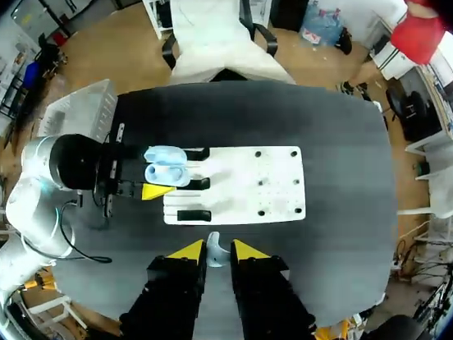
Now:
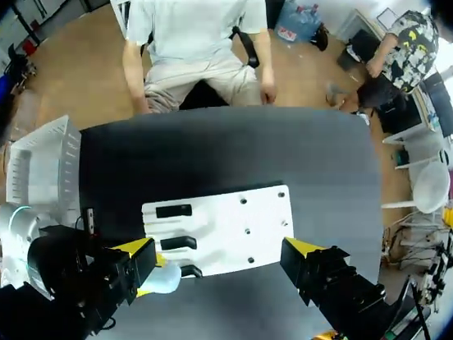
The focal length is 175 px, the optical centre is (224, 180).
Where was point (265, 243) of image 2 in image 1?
[277, 198]
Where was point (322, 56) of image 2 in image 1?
[346, 59]
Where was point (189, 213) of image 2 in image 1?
[206, 157]
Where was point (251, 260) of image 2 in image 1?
[261, 214]
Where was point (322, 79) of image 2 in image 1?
[346, 81]
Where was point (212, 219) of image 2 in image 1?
[226, 168]
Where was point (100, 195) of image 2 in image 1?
[127, 144]
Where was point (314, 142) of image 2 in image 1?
[326, 115]
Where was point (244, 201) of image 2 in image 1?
[259, 154]
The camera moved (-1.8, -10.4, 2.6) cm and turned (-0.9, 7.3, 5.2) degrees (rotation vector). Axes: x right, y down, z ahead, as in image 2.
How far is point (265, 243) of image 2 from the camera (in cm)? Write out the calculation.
Same point in image 1: (277, 198)
Lens distortion: too large to triangulate
Depth by eye ~ 32.9 cm
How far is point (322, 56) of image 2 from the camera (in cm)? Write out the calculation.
Same point in image 1: (346, 59)
Lens distortion: too large to triangulate
Depth by eye ~ 137.8 cm
